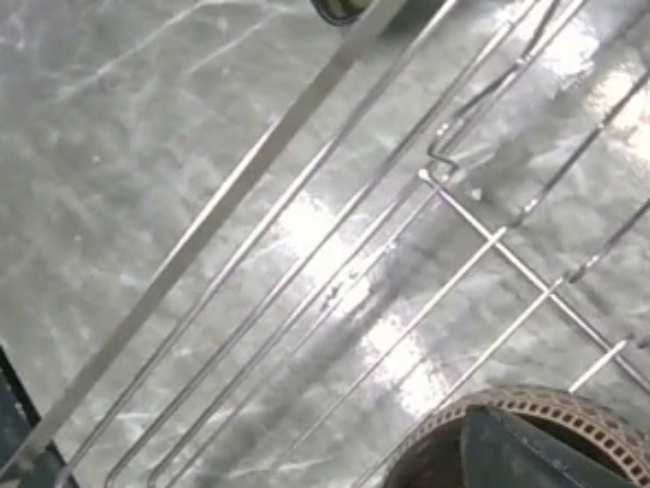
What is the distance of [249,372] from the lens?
40.8 centimetres

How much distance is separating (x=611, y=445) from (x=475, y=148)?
141 mm

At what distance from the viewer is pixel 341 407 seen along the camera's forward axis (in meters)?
0.39

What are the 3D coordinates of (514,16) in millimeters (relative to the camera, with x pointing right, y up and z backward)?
(76, 92, -369)

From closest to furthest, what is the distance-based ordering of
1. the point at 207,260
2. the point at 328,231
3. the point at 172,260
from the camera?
the point at 172,260 → the point at 328,231 → the point at 207,260

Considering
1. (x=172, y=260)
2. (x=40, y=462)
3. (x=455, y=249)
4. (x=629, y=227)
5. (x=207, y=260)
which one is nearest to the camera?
(x=172, y=260)

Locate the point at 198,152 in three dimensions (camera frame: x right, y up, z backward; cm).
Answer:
(-6.4, 4.5, -43.5)

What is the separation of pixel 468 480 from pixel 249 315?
0.25m

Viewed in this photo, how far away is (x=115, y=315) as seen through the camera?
0.45 m

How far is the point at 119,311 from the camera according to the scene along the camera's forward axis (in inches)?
17.56

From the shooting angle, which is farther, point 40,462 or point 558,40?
point 40,462

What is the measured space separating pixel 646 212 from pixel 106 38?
290 mm

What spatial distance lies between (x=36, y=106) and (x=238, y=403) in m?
0.21

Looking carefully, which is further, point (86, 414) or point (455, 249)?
point (86, 414)

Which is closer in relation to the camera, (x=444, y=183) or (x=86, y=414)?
(x=444, y=183)

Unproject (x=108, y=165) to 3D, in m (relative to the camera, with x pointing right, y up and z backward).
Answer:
(-0.116, 0.042, -0.459)

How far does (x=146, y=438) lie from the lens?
414mm

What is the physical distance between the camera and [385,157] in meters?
0.39

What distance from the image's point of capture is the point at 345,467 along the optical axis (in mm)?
382

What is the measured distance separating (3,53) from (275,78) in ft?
0.62

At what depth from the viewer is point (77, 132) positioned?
1.547 ft

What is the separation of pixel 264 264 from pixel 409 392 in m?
0.09

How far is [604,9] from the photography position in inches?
14.11
